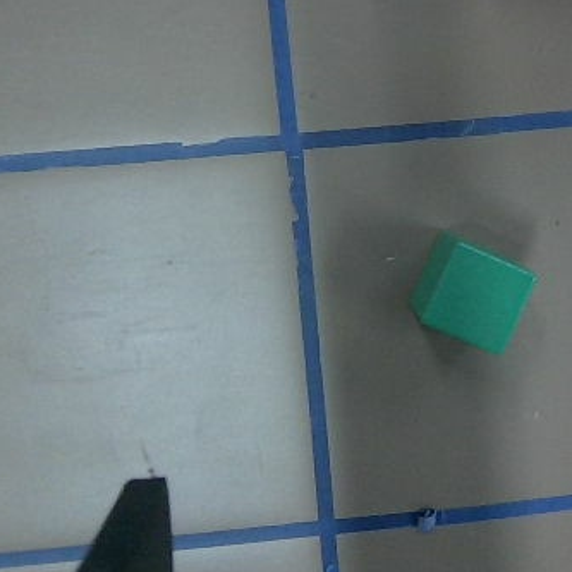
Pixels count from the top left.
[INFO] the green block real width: 5.9 cm
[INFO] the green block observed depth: 44.7 cm
